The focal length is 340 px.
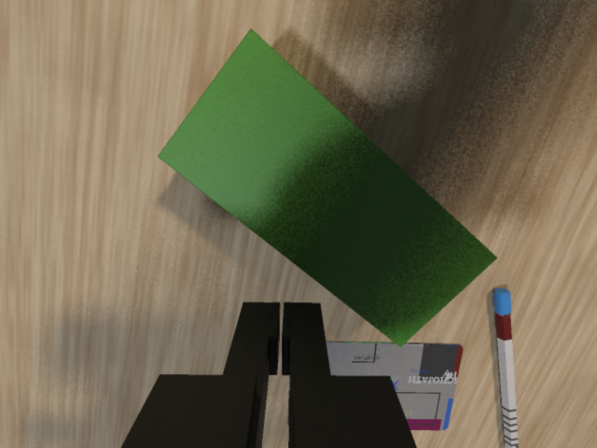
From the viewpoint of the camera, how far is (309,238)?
112mm

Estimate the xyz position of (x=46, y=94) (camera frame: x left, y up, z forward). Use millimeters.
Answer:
(99, 51, 134)

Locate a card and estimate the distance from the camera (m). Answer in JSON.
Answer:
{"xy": [410, 373], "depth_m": 0.172}

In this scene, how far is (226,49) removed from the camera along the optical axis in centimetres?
13.0

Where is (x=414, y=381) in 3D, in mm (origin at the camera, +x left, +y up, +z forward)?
(-59, -80, 173)

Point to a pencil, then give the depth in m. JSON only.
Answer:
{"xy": [506, 365], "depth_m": 0.164}

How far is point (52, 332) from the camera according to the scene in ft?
0.537

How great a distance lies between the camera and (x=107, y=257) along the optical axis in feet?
0.502

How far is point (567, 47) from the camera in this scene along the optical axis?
13.1 cm

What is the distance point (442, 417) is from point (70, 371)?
193mm

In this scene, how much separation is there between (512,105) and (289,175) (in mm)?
100

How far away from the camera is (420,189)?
108 mm

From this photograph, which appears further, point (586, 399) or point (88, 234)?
point (586, 399)

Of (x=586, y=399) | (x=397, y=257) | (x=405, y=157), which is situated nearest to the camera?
(x=397, y=257)

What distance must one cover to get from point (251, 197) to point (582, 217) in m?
0.147

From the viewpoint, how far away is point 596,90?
13.5 cm

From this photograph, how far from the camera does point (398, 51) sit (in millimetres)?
131

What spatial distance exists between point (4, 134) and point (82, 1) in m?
0.062

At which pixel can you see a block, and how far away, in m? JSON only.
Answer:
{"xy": [323, 193], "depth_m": 0.108}

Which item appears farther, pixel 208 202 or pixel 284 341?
pixel 208 202
